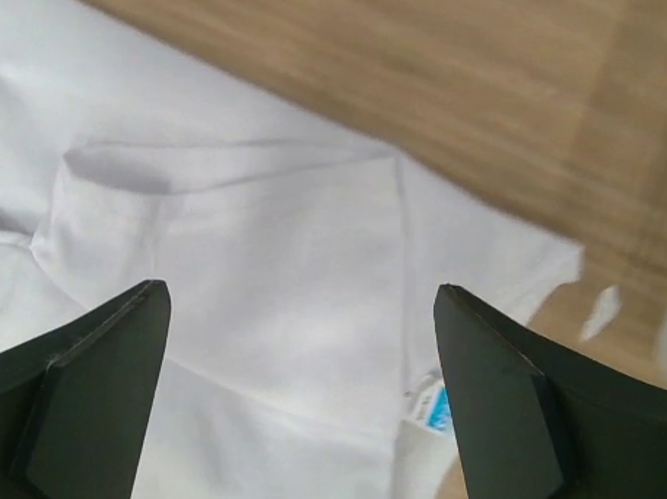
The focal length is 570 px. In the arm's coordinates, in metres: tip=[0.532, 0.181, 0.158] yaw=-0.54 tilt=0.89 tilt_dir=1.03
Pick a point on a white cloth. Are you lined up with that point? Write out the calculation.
White cloth: at (41, 159)
Where the gripper would land if it went straight down: (302, 268)
Error right in the picture ~ -0.127 m
Error up in the picture ~ 0.052 m
Picture right, in the arm's axes = (cos(yaw), sin(yaw)) = (cos(-0.54), sin(-0.54)) = (0.858, -0.514)
Picture up, in the arm's axes = (-sin(yaw), cos(yaw)) = (0.514, 0.858)
Move = error right * picture right + error up * picture up = -0.127 * (0.858, -0.514) + 0.052 * (0.514, 0.858) = (-0.082, 0.110) m
Goal = tip + move = (0.532, 0.181) + (-0.082, 0.110) = (0.450, 0.291) m
Distance to move = sqrt((-0.082)**2 + 0.110**2) = 0.137 m
Lined up (within 0.02 m)? 0.137 >= 0.02, so no
